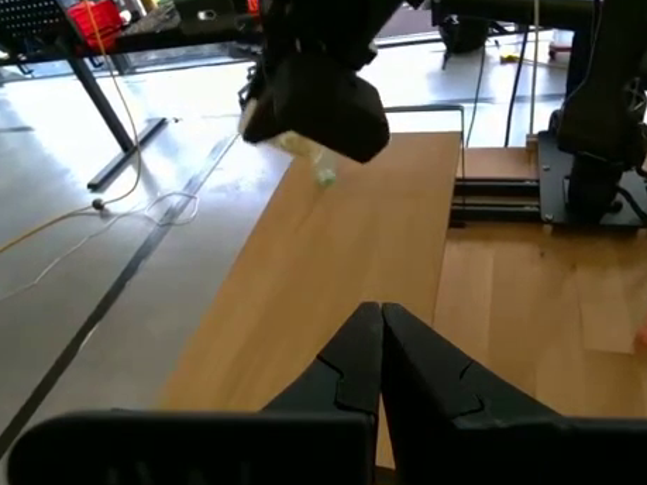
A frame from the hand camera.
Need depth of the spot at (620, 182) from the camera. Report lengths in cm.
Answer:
58 centimeters
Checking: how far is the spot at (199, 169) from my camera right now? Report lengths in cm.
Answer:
281 centimeters
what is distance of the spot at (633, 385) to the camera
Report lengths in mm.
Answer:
422 millimeters
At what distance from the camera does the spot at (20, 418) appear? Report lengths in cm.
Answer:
166 centimeters
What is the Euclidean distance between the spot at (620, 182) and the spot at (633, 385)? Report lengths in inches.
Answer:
11 inches
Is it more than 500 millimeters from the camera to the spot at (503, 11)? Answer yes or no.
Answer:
yes
